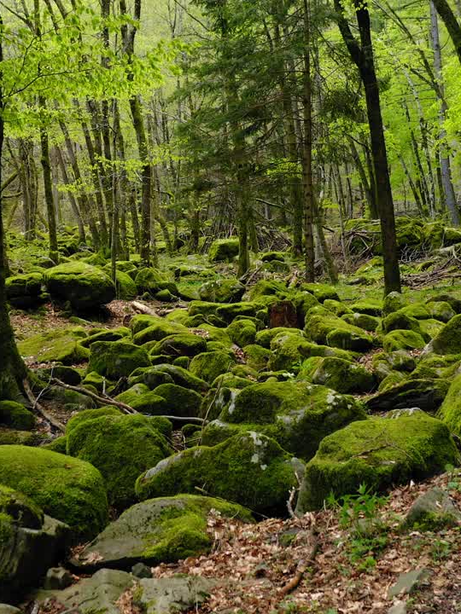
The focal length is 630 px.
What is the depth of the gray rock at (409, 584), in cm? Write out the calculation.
Opposite edges: (388, 594), (429, 569)
Real size ≈ 28.7 cm
Apparent size = √((429 − 388)² + (594 − 569)²) = 48 px
Distance from the camera = focal length × real size ÷ apparent size = 630 × 28.7 ÷ 48 = 376.7 cm
